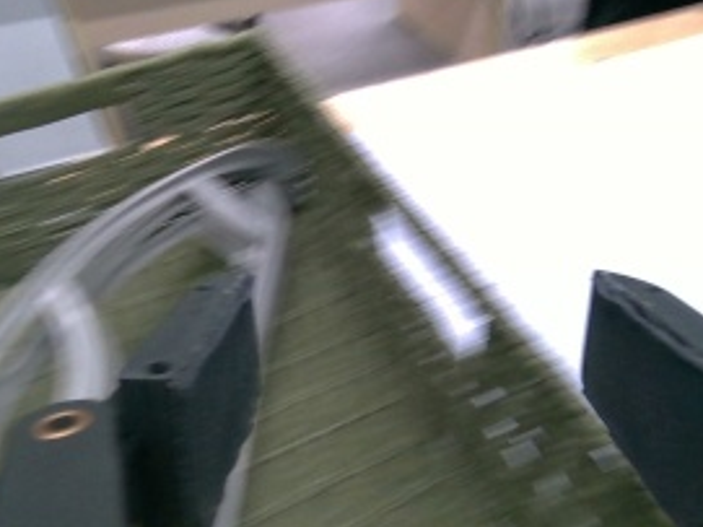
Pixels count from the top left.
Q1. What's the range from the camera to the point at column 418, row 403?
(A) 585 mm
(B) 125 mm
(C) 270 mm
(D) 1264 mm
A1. (C) 270 mm

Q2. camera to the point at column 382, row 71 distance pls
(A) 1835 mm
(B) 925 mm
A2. (A) 1835 mm

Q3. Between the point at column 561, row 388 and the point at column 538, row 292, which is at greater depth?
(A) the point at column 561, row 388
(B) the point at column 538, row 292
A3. (B) the point at column 538, row 292

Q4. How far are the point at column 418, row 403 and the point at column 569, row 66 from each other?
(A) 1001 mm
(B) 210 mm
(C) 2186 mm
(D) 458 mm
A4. (D) 458 mm

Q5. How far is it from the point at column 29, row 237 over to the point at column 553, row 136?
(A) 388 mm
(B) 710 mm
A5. (A) 388 mm

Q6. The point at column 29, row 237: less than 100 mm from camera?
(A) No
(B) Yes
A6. (A) No

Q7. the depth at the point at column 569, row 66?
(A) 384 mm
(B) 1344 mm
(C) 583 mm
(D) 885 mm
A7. (C) 583 mm

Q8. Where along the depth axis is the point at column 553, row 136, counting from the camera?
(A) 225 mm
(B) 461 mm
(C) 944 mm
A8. (B) 461 mm

